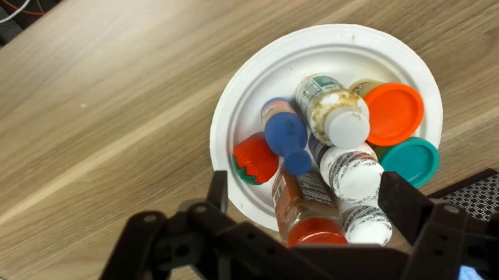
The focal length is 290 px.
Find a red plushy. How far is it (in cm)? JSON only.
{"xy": [257, 159], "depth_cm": 24.9}
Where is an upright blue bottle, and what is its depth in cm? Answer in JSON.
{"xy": [284, 132], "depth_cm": 21.4}
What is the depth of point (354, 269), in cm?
8.6
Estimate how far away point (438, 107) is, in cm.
25.8
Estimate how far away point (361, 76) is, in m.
0.26
